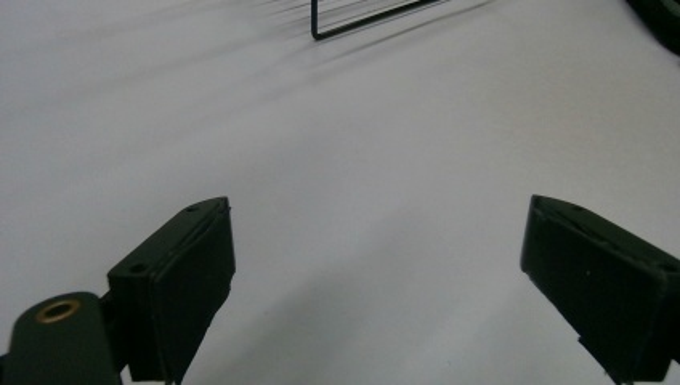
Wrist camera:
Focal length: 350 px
What's the spatial distance between pixel (x=632, y=143) and pixel (x=382, y=316)? (Unit: centimetres) Round it. Reply in plain English. My estimate is 20 centimetres.
Looking at this photo, what's the depth of pixel (x=632, y=143)? (Unit: centimetres) Round it. Reply in plain English. About 22 centimetres.
Please tell me the depth of pixel (x=424, y=97) as seen from the camera. (Unit: centimetres) Round it. Reply in plain English. Somewhere near 23 centimetres.
Need the closer of pixel (x=201, y=295) and pixel (x=382, y=316) to the camera. Reply in plain English. Pixel (x=201, y=295), I think.
does pixel (x=469, y=273) exceed 20 centimetres in distance from the camera
Reply YES or NO. NO
